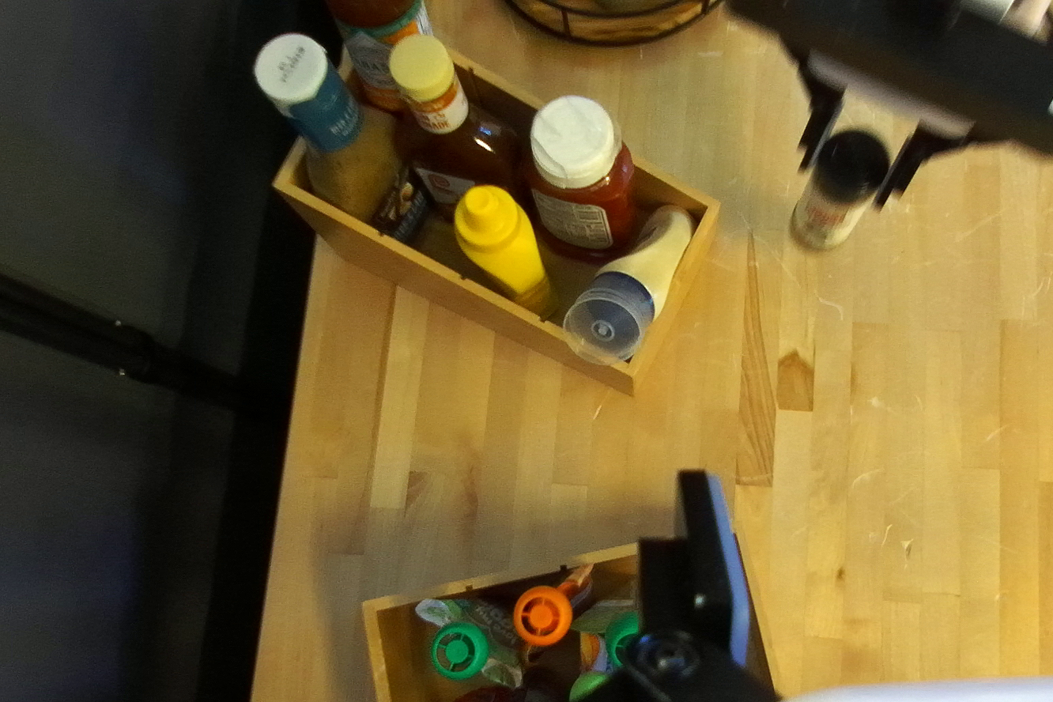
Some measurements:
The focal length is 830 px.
Question: Which side of the image would the condiment box at column 405, row 269 move toward on its way to the black-capped spice jar, the left or the right?
Answer: right

Question: Is the black-capped spice jar narrow enough to be grasped by fingers that can open only to 0.024m?
Answer: no

